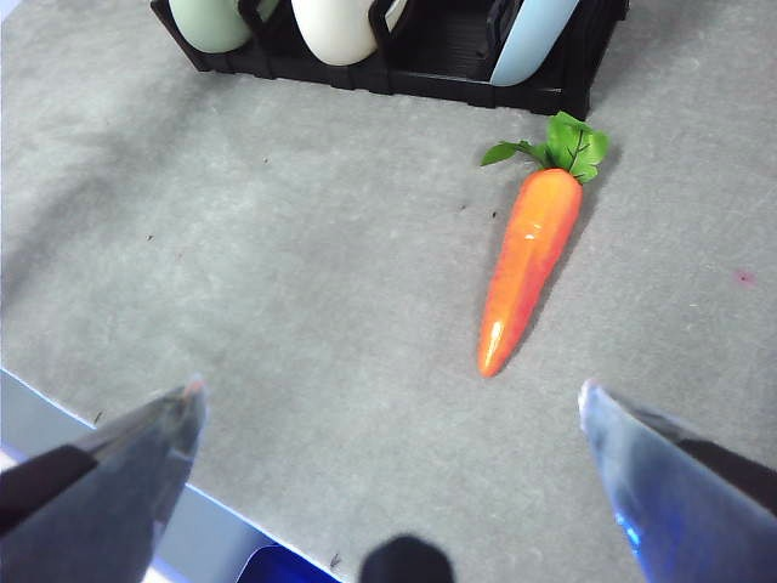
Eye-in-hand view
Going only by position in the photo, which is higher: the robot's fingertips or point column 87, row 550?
the robot's fingertips
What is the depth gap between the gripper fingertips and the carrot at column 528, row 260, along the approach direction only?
~211mm
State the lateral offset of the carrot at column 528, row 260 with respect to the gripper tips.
right 82mm
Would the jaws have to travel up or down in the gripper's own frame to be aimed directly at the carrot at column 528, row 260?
down
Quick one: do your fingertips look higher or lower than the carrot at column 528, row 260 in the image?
lower
